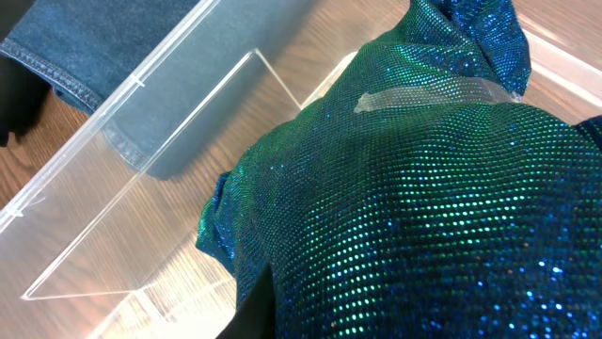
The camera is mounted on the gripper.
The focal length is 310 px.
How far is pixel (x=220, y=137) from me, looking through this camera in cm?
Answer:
27.3 cm
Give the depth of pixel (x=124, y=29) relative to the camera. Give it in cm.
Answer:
24.9 cm
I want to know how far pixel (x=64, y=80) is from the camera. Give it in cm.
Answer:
25.9 cm
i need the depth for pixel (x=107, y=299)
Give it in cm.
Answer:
26.0 cm
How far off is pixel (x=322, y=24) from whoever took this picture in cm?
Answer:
28.0 cm
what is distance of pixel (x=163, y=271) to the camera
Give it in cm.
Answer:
25.6 cm
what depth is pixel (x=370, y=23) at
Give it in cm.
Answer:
27.0 cm
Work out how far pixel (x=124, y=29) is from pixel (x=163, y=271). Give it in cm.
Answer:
20.3 cm
